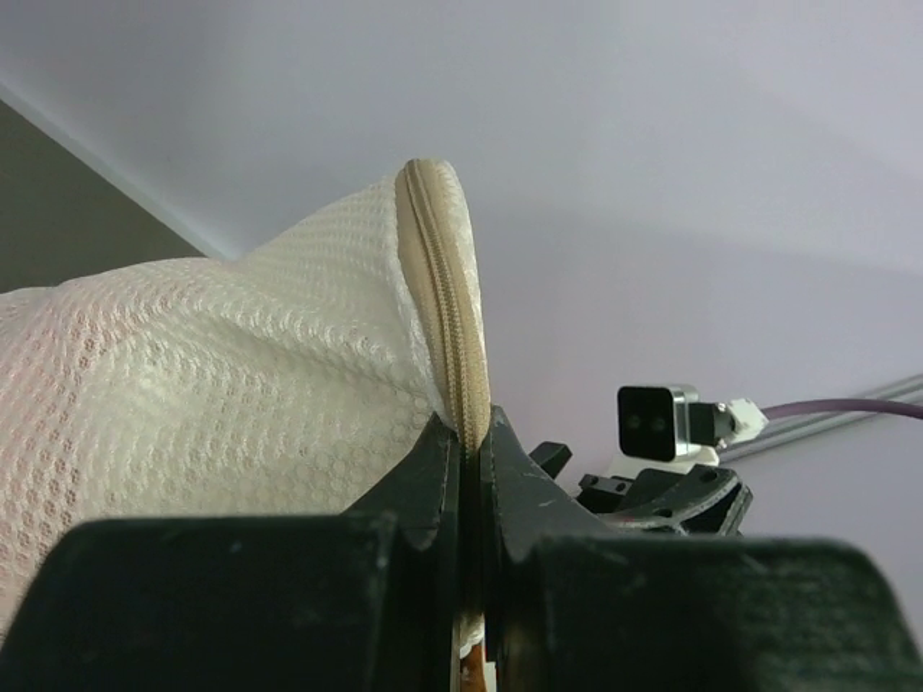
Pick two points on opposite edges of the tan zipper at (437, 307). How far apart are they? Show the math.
True span ≈ 1.3 cm
Opposite edges: (418, 312), (472, 301)
Span in pixels = sqrt((472 - 418)^2 + (312 - 301)^2) = 55 px
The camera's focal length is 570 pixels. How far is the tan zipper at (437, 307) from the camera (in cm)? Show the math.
Depth = focal length * true span / span in pixels = 570 * 1.3 / 55 = 13.5 cm
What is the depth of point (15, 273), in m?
0.511
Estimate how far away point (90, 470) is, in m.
0.174
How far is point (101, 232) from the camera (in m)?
0.600
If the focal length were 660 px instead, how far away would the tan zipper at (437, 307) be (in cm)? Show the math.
Depth = focal length * true span / span in pixels = 660 * 1.3 / 55 = 15.6 cm
